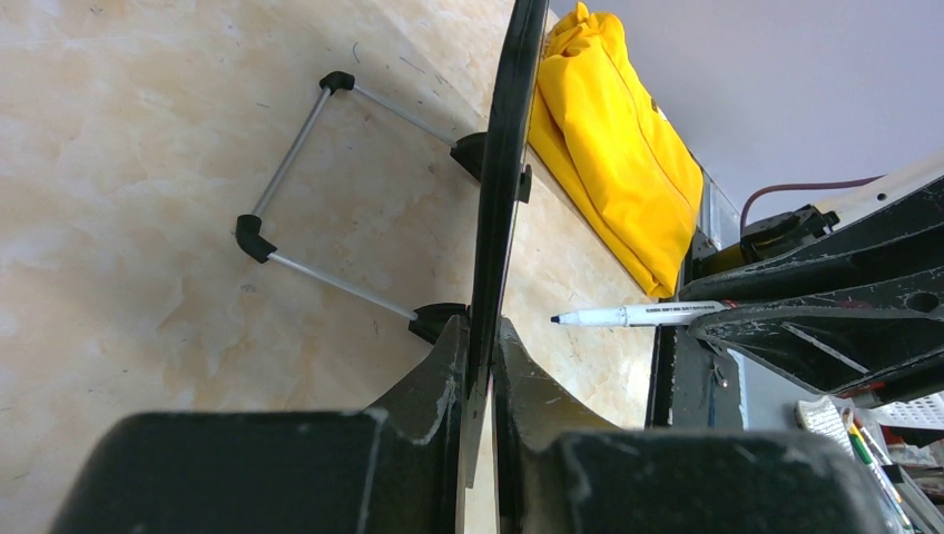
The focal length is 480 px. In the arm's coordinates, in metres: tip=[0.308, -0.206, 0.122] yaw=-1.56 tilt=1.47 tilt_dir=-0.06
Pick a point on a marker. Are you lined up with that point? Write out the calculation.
Marker: pixel (667, 312)
Going straight down, the gripper lands at: (337, 416)
Error right in the image: about 0.097 m
Error up in the image: about 0.034 m
Image right, in the arm's axes = (cos(yaw), sin(yaw)) = (cos(-1.56), sin(-1.56)) = (0.011, -1.000)
Image up, in the arm's axes = (-sin(yaw), cos(yaw)) = (1.000, 0.011)
Move = error right * image right + error up * image up = 0.097 * (0.011, -1.000) + 0.034 * (1.000, 0.011) = (0.035, -0.097) m
Goal = tip + move = (0.308, -0.206) + (0.035, -0.097) = (0.343, -0.303) m
Length of the move = sqrt(0.035^2 + (-0.097)^2) = 0.103 m
Lined up (within 0.02 m)? 0.103 >= 0.02, so no
